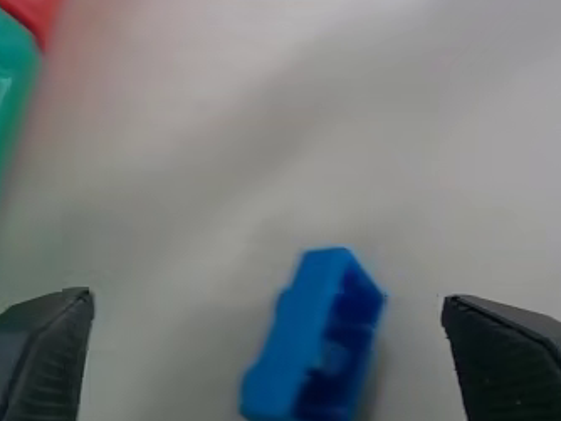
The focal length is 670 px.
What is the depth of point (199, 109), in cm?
15.7
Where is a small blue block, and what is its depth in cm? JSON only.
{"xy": [314, 356], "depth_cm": 10.5}
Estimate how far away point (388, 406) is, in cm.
11.0
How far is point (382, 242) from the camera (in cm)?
12.7
